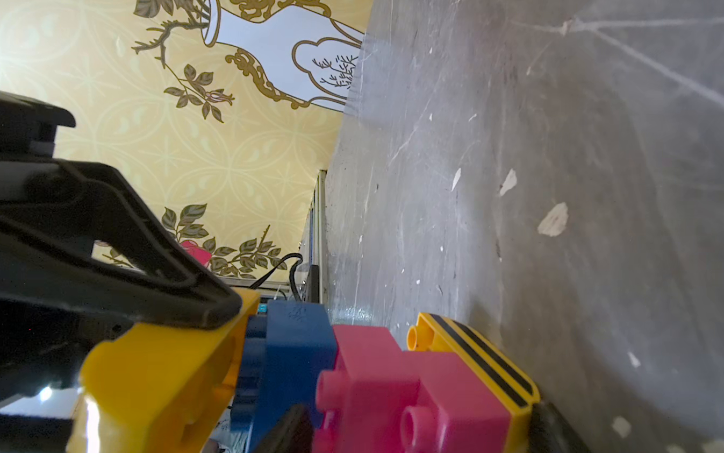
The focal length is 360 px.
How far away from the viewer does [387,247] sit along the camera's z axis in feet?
0.768

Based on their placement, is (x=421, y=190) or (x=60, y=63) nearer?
(x=421, y=190)

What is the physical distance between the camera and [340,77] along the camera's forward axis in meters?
0.535

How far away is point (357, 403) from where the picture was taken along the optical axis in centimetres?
8.3

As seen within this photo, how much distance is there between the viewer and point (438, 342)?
4.34 inches

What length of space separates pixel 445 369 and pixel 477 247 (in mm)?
46

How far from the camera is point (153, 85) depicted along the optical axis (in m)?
0.554

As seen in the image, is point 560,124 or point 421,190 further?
point 421,190

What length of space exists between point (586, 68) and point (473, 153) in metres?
0.054

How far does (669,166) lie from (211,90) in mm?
588

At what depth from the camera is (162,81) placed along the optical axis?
0.549 meters

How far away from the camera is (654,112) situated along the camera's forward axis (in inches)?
2.57

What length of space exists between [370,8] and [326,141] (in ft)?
0.635

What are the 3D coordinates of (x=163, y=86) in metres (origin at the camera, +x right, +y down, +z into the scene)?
(-0.272, -0.184, 0.555)

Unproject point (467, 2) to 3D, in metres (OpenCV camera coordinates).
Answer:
(0.051, -0.098, 0.163)

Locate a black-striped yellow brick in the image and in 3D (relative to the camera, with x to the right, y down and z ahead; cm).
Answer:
(482,367), at (3.2, 3.4, 9.2)

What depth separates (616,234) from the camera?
0.070m

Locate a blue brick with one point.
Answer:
(290, 367)

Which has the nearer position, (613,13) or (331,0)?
(613,13)
